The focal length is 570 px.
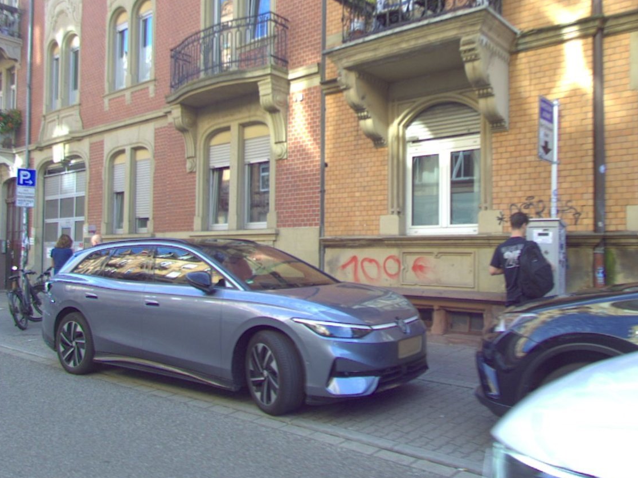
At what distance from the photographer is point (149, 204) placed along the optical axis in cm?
1329

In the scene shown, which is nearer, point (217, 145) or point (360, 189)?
point (360, 189)

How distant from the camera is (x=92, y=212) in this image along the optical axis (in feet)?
49.2

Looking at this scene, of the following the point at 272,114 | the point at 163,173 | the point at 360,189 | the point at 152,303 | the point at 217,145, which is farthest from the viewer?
the point at 163,173

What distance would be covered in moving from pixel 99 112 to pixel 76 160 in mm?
1950

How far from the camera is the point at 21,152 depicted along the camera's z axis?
17766mm

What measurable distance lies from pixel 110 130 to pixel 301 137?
666 cm

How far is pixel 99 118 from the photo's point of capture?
48.9ft

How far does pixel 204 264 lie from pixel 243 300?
0.77 meters

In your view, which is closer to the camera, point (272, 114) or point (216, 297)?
point (216, 297)

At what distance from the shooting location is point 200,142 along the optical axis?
12.0 meters

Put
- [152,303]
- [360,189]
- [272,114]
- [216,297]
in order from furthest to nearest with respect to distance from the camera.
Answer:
[272,114], [360,189], [152,303], [216,297]

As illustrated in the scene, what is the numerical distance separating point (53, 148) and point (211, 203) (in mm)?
7205

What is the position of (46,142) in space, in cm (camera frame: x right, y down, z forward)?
(-812, -279, 1678)

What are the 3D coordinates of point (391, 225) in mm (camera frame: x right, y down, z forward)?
(1122, -204, 8879)

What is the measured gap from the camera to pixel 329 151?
9.67m

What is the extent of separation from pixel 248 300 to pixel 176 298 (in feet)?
2.92

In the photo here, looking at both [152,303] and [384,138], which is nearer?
[152,303]

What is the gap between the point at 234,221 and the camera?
1121 centimetres

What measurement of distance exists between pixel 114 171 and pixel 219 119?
4597 mm

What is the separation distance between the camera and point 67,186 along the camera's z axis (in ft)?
59.8

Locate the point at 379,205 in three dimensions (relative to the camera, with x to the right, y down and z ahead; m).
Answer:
(0.95, -0.52, 9.05)

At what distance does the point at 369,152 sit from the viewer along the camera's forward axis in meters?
9.17
